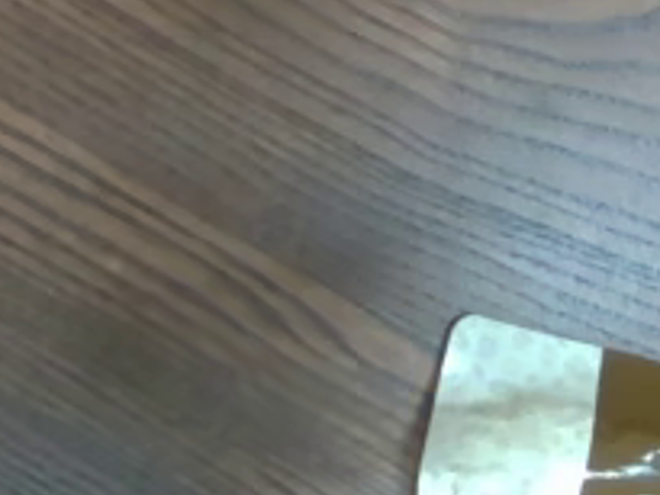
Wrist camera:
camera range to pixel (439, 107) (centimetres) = 30.1
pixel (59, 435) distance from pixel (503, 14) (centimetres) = 17.6
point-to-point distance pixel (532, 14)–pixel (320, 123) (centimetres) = 7.0
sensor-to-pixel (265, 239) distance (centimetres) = 30.2
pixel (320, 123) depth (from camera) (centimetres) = 30.1
